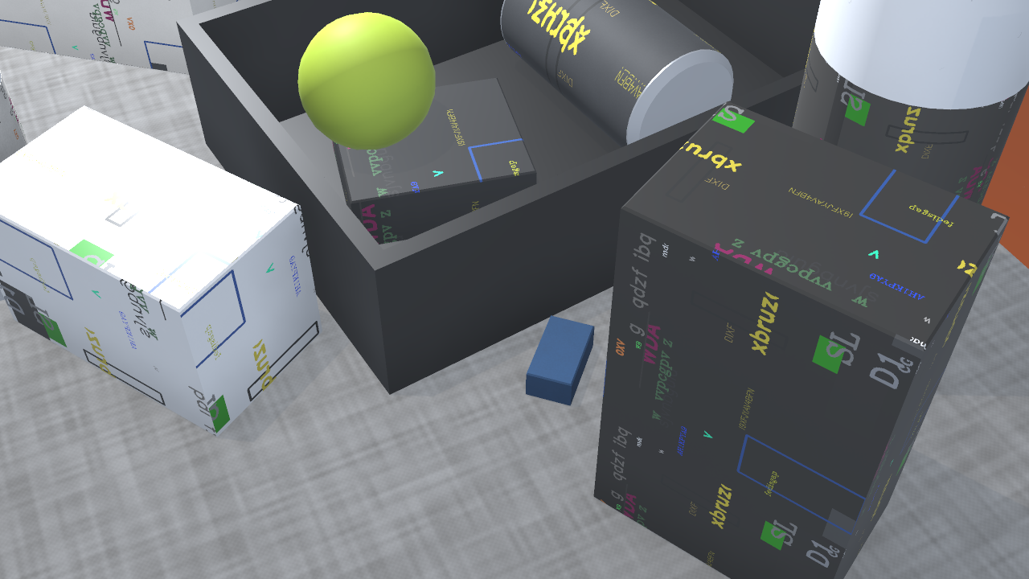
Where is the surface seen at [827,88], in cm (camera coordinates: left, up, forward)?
(-11.0, 7.1, 40.5)

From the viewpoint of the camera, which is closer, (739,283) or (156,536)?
(739,283)

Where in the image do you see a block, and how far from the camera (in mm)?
(559, 360), 484 mm

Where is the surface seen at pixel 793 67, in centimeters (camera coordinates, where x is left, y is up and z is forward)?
(-15.3, 12.2, 63.1)

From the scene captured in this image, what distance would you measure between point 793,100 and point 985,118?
140 mm

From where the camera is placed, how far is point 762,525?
39.6 centimetres

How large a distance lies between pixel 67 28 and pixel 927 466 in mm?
502

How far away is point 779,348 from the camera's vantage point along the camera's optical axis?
338 mm

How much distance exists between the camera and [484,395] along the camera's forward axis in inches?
19.27

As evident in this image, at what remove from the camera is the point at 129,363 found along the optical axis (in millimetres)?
475

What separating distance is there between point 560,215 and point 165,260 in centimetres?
15.8

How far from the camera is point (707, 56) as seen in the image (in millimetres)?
549

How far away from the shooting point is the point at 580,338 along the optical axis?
0.493m

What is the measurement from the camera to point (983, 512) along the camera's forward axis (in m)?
0.450

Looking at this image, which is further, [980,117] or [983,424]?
[983,424]

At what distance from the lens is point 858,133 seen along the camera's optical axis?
0.402 metres

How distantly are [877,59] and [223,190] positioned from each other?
0.832 ft

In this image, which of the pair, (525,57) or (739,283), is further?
(525,57)
